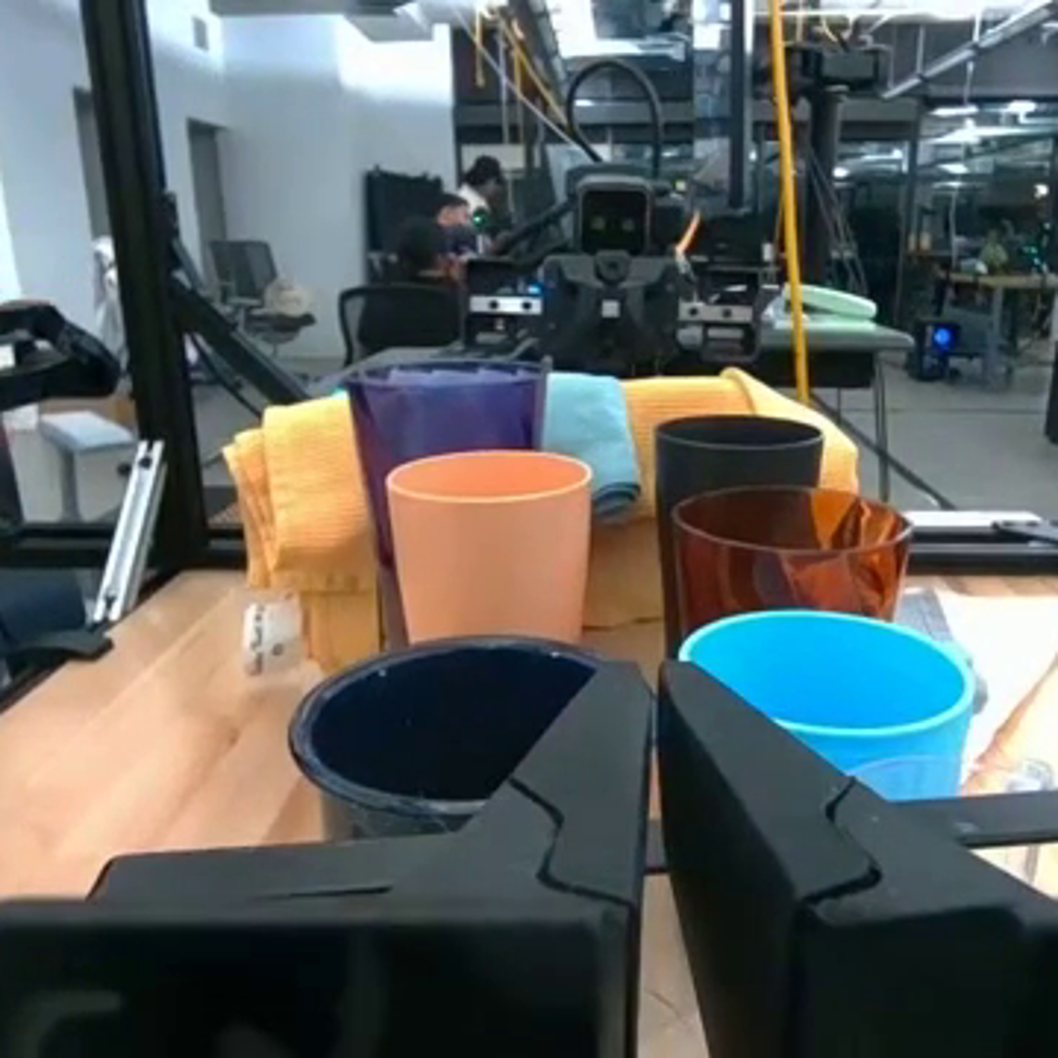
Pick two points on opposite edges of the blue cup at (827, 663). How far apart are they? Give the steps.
Real size ≈ 8.2 cm
Edge pixels: (748, 615), (966, 749)
Size in the image = √((966 − 748)² + (749 − 615)²) = 256 px
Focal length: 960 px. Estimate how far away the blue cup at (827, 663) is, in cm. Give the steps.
Depth = focal length × real size ÷ size in the image = 960 × 8.2 ÷ 256 = 30.7 cm
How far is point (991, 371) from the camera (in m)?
6.38
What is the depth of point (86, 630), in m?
0.66
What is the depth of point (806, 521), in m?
0.41
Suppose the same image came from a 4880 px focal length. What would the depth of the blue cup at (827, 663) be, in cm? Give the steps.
Depth = focal length × real size ÷ size in the image = 4880 × 8.2 ÷ 256 = 156.3 cm
